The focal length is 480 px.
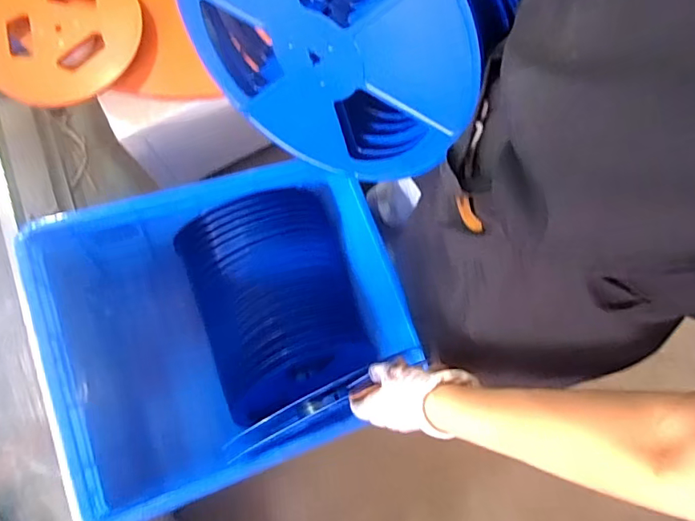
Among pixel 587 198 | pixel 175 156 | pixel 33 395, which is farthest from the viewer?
pixel 175 156

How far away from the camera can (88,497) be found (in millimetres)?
691

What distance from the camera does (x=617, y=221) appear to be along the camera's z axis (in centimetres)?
20.8

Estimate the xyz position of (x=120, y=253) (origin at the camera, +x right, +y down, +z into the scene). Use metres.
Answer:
(-0.469, -0.014, 0.984)

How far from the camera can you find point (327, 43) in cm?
45.6

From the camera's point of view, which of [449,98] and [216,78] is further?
[216,78]

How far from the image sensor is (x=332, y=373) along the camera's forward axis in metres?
1.00

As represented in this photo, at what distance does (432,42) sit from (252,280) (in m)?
0.63

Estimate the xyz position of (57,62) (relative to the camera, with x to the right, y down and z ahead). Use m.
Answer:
(-0.479, -0.326, 0.783)

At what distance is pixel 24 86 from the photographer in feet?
2.52

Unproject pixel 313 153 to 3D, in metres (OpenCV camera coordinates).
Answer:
(-0.043, -0.133, 0.604)

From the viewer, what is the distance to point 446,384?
1.608 ft

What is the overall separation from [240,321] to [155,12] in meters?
0.71

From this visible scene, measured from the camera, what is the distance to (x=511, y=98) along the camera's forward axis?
269 mm

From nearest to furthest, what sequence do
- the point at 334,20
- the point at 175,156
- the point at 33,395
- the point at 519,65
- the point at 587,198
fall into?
the point at 587,198, the point at 519,65, the point at 334,20, the point at 33,395, the point at 175,156

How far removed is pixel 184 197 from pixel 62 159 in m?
0.65

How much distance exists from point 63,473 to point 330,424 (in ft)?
1.38

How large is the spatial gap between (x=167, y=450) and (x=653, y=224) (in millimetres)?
1116

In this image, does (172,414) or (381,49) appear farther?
(172,414)

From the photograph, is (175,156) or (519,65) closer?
(519,65)

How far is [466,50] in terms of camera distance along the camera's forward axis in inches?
15.71

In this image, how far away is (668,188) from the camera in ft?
0.64

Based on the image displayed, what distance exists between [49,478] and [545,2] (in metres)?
0.88
